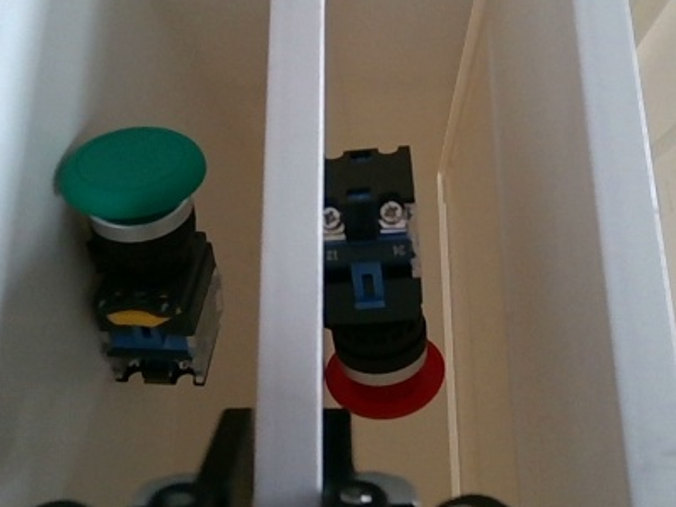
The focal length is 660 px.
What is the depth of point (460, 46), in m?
0.271
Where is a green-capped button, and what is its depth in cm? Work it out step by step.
Position in the image: (130, 174)
Edge pixels: (58, 174), (205, 174)
Size in pixels = 205 - 58 = 147 px
Actual size ~ 3.7 cm
Depth = focal length * actual size / size in pixels = 660 * 3.7 / 147 = 16.6 cm
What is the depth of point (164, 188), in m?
0.170
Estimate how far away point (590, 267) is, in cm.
13.2
